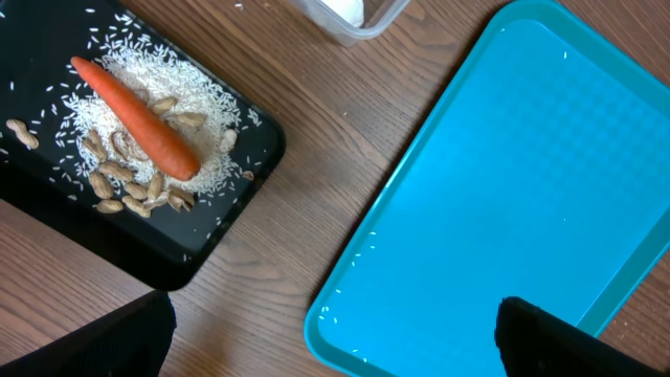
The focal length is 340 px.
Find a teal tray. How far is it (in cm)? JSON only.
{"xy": [519, 211], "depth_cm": 35.2}
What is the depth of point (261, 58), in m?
0.303
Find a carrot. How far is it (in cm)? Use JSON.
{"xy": [169, 151], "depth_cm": 27.8}
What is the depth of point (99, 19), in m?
0.280
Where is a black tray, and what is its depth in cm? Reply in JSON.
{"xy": [159, 246], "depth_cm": 32.9}
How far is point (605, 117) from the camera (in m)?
0.339
